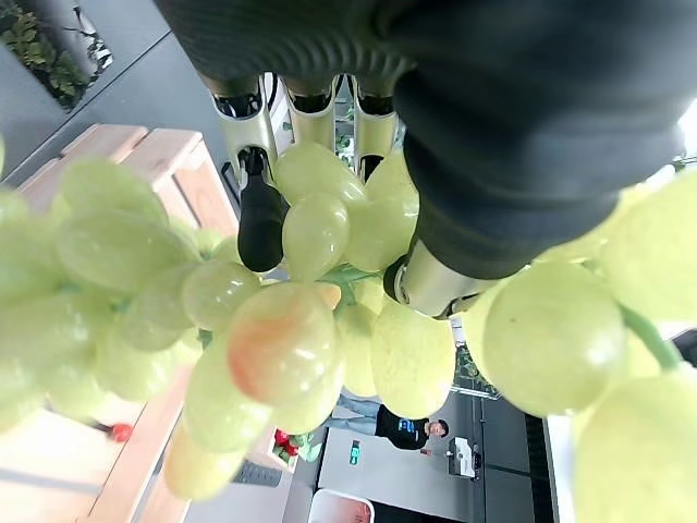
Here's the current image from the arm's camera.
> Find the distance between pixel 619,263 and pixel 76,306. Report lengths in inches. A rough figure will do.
7
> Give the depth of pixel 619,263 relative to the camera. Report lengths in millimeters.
87
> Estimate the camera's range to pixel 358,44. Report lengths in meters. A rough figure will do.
0.06
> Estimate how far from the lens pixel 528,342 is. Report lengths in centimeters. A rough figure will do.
9
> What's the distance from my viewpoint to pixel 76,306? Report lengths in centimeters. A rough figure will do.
12
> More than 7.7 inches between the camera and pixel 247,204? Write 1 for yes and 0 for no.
0
